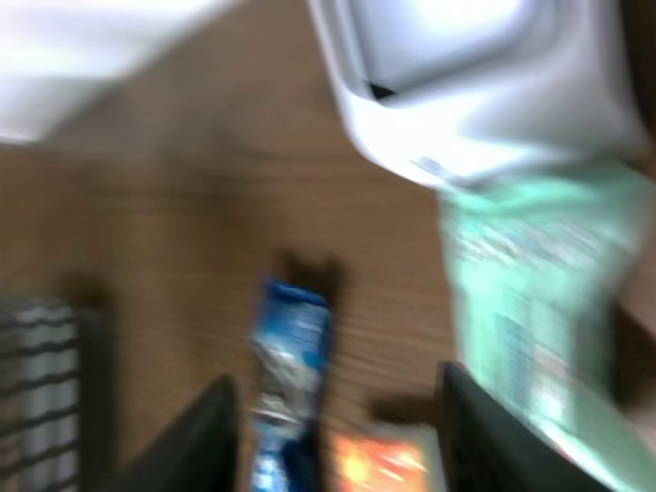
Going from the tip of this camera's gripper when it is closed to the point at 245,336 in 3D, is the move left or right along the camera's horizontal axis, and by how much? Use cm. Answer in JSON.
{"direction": "left", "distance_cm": 6.0}

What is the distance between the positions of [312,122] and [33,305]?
0.380 metres

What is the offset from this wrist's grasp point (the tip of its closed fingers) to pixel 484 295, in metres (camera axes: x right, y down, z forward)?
(0.062, -0.015, 0.081)

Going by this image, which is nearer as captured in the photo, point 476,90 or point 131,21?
point 476,90

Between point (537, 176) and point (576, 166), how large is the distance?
0.013m

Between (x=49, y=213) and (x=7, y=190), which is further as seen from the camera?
(x=7, y=190)

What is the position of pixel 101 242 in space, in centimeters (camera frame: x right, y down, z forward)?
(-26.2, -0.4, 51.1)

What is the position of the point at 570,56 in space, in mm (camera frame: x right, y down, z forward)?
(66, -52, 120)

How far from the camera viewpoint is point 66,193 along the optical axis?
1.964 feet

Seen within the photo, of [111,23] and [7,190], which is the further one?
[7,190]

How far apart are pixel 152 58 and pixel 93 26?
0.057 metres

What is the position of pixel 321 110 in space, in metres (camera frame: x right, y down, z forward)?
(-0.004, -0.083, 0.270)

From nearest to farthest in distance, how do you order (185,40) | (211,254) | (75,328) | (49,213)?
1. (211,254)
2. (185,40)
3. (75,328)
4. (49,213)

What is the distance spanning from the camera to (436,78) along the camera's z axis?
0.145m

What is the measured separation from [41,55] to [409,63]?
436 mm

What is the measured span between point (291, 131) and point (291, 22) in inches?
2.83

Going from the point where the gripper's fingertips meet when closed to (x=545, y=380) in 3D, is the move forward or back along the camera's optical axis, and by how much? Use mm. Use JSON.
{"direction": "forward", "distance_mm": 64}

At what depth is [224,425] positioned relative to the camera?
0.079 meters

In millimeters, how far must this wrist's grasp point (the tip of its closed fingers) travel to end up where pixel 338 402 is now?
177

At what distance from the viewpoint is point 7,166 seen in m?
0.741

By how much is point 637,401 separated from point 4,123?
79.3cm

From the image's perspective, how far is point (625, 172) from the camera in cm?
15.4

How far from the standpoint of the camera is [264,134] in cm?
30.8

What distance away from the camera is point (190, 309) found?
376 mm

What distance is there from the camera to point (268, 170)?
0.999 ft

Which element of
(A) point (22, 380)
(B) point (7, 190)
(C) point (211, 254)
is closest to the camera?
(C) point (211, 254)

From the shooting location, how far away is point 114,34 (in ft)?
1.288
